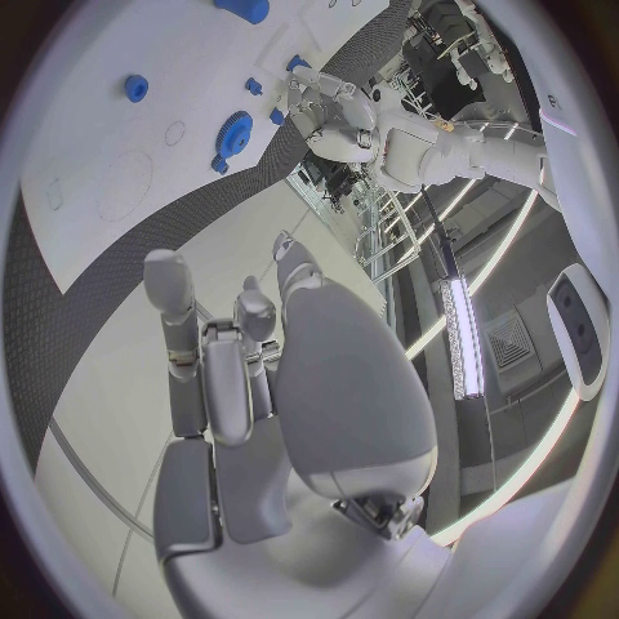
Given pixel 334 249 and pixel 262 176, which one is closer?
pixel 262 176

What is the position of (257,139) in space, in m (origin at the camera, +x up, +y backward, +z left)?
(0.263, -0.271, 0.091)

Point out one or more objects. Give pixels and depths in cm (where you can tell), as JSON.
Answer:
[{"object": "gear", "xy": [232, 136], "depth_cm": 18.3}, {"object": "peg", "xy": [136, 88]}, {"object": "board", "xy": [78, 143]}]

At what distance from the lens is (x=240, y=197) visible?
0.462m

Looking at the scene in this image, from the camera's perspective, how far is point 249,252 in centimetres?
111.6

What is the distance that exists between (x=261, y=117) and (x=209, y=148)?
4.20 inches

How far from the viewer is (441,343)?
2.401 meters

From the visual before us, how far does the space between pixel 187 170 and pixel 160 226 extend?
0.085 meters

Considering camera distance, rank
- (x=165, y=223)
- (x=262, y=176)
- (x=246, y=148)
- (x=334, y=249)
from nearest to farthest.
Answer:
(x=165, y=223) < (x=246, y=148) < (x=262, y=176) < (x=334, y=249)

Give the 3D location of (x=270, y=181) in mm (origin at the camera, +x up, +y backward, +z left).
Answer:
(393, -592, 130)

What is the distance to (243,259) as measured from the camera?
3.584ft

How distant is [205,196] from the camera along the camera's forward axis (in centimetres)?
27.8

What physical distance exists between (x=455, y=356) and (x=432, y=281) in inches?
115.97

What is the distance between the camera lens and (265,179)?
1.727 ft

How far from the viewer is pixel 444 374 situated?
2172 mm

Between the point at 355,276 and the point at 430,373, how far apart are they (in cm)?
210.7

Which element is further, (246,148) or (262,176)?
(262,176)

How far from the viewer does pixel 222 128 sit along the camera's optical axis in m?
0.168
